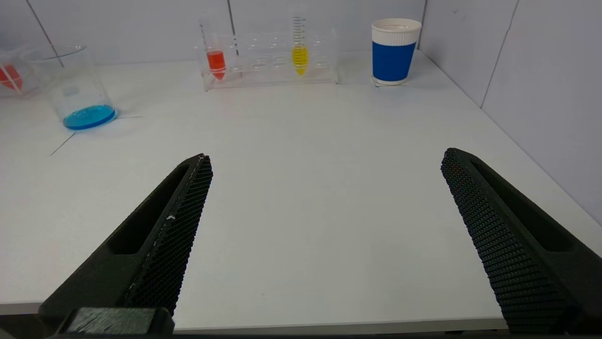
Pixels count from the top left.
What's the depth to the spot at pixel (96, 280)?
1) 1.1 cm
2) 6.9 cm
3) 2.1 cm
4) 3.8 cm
2)
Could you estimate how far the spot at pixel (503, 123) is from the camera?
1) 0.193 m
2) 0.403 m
2)
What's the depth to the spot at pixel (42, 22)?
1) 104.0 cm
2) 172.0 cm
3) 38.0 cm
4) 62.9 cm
4)
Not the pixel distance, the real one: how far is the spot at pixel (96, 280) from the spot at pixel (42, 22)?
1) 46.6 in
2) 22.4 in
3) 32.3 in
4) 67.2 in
3)
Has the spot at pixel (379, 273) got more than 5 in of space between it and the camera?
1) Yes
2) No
1)
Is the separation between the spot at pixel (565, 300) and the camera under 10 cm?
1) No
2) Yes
2)
